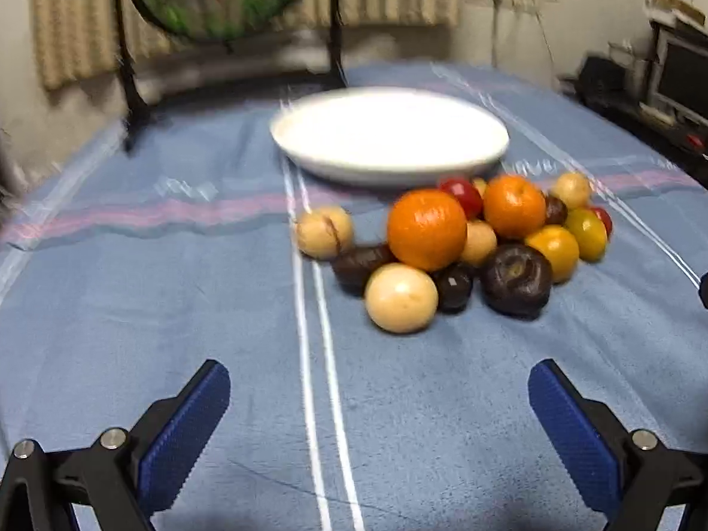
Prompt: Which of the two gets the larger horizontal pixel coordinate, the round yellow fruit @ (555,242) or the speckled cream fruit @ (399,294)? Answer in JSON.
Response: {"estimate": "the round yellow fruit"}

Prompt: If a line-scan sensor read this frame column by column starting from the right edge, which would it capture first, the round yellow fruit @ (555,242) or the speckled cream fruit @ (399,294)? Answer in JSON.
Response: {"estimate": "the round yellow fruit"}

